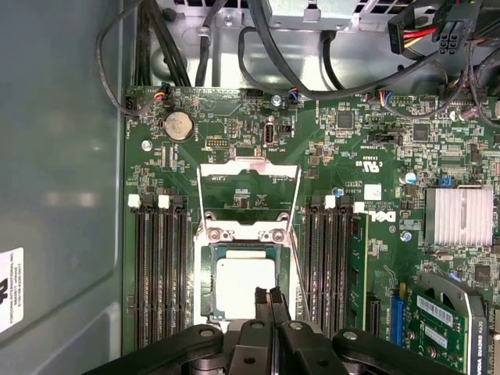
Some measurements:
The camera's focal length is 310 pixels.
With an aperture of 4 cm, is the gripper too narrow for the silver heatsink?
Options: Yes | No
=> Yes
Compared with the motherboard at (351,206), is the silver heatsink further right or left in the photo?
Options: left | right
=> right
